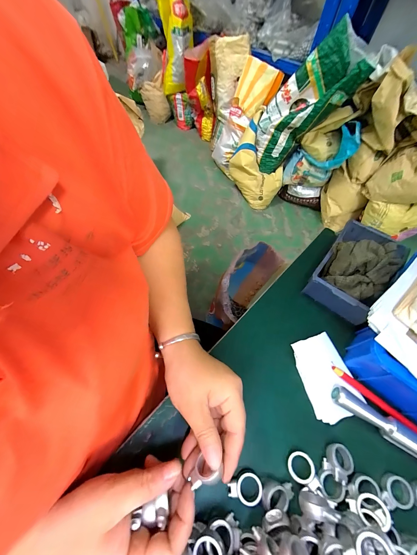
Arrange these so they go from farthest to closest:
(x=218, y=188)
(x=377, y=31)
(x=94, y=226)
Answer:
(x=218, y=188) > (x=377, y=31) > (x=94, y=226)

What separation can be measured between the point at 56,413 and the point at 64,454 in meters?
0.043

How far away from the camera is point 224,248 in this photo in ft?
4.191

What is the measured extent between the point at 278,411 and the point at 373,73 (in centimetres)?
134.9

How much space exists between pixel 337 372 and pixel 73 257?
1.020 ft

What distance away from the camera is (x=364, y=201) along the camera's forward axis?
1164 mm

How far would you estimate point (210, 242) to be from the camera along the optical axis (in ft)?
4.267

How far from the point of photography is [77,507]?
0.551 feet

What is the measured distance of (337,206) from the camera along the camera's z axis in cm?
127.0

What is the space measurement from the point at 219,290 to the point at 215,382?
0.335 m

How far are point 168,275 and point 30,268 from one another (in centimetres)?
15.6

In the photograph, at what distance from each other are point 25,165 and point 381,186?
1.380 metres

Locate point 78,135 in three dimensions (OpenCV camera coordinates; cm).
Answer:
(-7.5, -8.2, 12.4)

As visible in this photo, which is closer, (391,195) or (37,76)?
(37,76)

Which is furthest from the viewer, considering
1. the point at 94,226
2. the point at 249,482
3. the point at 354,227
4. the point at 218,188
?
the point at 218,188

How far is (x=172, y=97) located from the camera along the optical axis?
1.904 m

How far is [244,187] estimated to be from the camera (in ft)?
4.697

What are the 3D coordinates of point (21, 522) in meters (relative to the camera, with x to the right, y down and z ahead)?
(-0.135, 0.177, 0.155)

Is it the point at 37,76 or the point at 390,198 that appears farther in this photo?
the point at 390,198

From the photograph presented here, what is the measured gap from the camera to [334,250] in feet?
1.023

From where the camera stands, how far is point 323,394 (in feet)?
0.875

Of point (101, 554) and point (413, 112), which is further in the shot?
point (413, 112)

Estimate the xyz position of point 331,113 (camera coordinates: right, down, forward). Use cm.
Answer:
(61.2, -81.9, 107.2)
